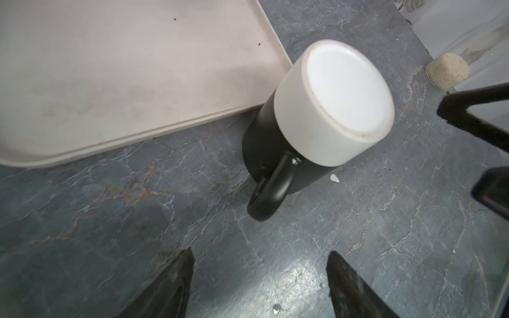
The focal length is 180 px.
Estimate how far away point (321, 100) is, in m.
0.096
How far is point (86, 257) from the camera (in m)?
0.121
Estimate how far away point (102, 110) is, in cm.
14.9
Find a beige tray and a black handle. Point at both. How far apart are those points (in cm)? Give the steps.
Beige tray: at (117, 72), depth ~ 16.3 cm
Black handle: at (271, 190), depth ~ 11.3 cm
Offset across the image ~ 16.7 cm
Depth offset = 16.3 - 11.3 = 5.0 cm
Distance = sqrt(offset across the image**2 + depth offset**2) = sqrt(16.7**2 + 5.0**2) = 17.4 cm
